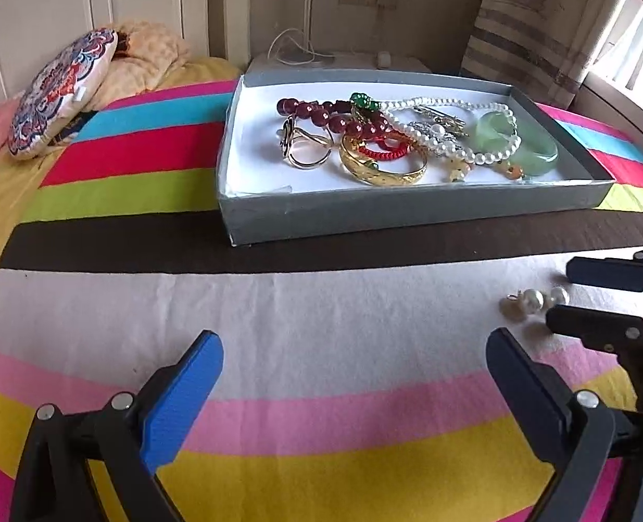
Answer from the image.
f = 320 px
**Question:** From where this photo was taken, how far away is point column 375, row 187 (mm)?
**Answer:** 149 millimeters.

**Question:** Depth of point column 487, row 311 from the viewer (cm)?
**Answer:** 14.4 centimeters.

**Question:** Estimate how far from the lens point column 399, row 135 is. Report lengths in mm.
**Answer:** 223 millimeters.

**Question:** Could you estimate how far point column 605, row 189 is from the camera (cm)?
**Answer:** 17.8 centimeters.

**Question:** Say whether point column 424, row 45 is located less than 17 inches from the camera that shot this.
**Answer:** Nope.

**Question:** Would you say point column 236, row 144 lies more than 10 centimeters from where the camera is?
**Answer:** Yep.

